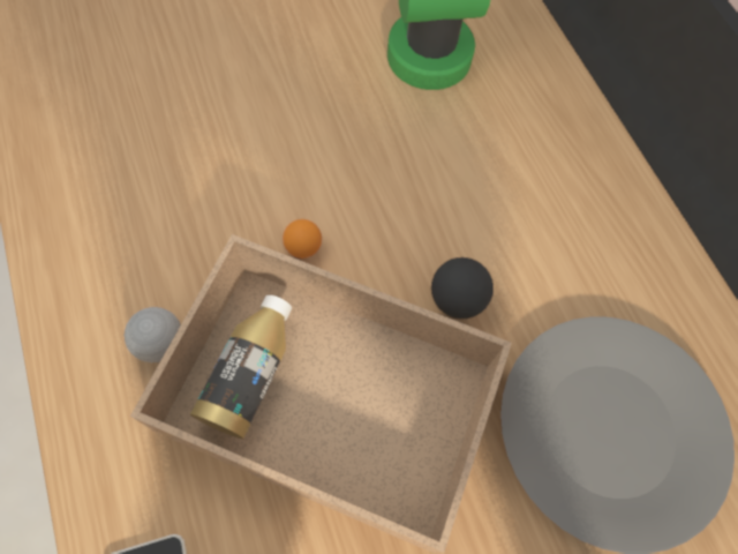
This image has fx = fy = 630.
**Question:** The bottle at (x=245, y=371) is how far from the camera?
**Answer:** about 60.1 cm

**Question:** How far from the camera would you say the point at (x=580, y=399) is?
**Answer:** about 65.8 cm

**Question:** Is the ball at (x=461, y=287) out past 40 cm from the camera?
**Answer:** yes

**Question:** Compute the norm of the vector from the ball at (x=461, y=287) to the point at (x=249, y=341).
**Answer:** about 21.9 cm

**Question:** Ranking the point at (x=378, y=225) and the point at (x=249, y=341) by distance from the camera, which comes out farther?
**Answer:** the point at (x=378, y=225)

